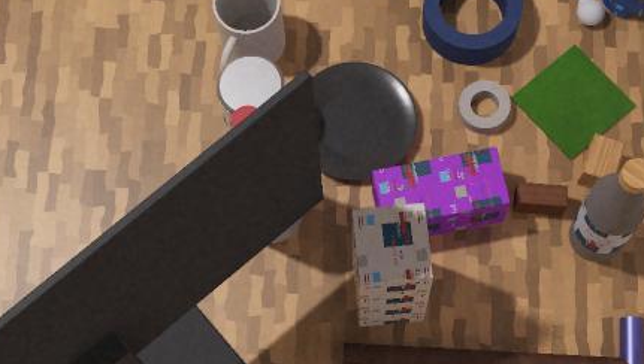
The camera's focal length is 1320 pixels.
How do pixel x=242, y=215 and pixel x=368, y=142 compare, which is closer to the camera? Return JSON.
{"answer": "pixel x=242, y=215"}

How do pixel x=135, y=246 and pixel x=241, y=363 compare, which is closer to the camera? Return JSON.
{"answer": "pixel x=135, y=246"}

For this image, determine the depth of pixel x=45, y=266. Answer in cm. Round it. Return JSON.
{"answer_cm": 148}

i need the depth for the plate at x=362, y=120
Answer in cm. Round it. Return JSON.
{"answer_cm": 151}

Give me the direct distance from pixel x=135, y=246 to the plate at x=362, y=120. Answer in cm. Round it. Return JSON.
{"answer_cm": 53}

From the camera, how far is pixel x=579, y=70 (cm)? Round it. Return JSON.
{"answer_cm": 152}

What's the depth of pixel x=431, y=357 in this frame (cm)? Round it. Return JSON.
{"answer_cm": 141}

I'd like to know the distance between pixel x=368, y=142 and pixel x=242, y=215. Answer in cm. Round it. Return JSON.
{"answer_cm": 35}

